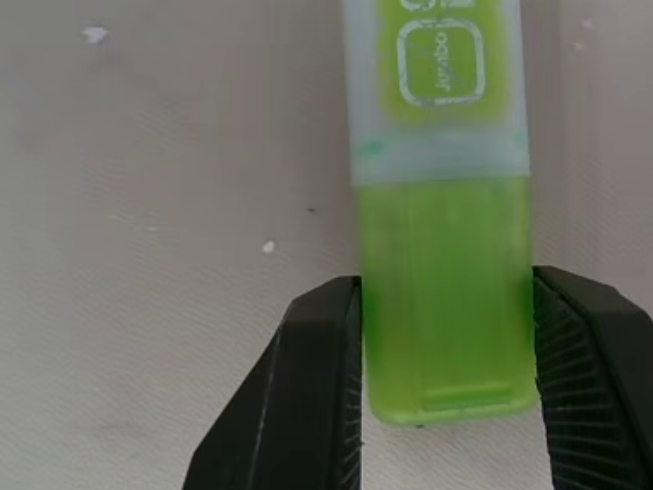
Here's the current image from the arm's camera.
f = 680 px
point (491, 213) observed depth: 8.8 centimetres
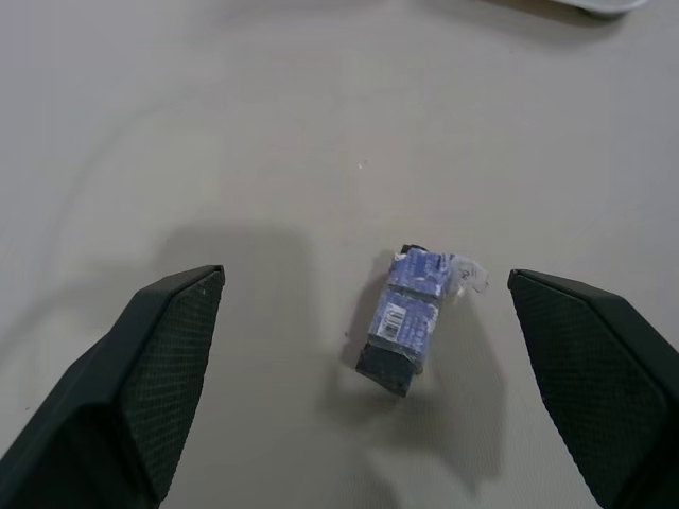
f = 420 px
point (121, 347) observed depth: 6.3 centimetres
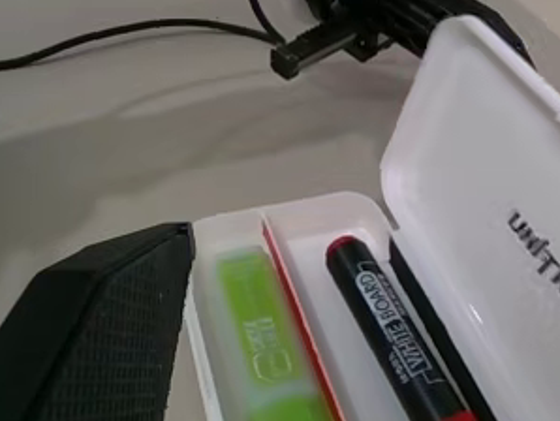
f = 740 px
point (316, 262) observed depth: 30.5 centimetres
